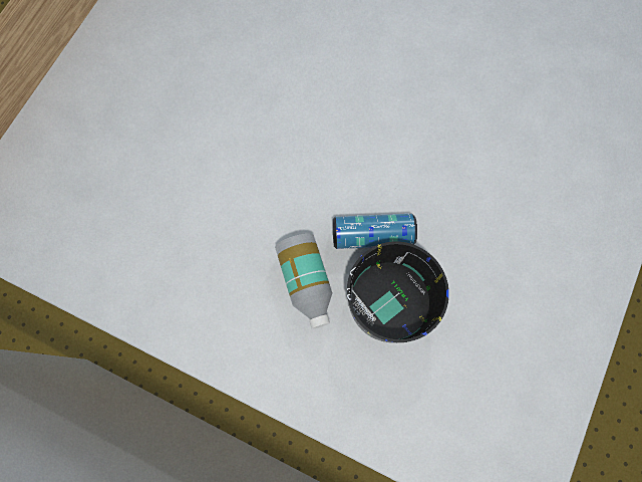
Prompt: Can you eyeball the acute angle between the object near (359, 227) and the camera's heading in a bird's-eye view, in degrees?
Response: 88 deg

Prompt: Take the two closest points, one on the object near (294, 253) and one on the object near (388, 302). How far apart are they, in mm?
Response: 24 millimetres

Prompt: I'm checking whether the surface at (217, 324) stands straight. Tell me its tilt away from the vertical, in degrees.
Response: 90 deg

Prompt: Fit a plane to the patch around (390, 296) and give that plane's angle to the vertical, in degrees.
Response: 90 deg

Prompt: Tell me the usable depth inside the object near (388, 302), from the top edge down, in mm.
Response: 90 millimetres

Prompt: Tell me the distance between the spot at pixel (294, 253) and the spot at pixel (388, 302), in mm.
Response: 176 millimetres

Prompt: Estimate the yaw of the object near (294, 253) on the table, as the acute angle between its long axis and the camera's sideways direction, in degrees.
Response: 72 deg

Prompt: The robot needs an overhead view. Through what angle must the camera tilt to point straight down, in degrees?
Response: 15 deg

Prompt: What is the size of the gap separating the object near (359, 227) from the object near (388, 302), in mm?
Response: 15 millimetres

